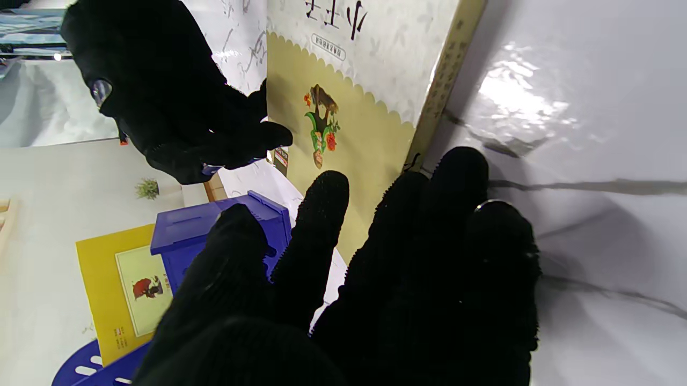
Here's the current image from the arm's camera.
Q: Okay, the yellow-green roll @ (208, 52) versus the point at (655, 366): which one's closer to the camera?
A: No yellow-green roll visible.
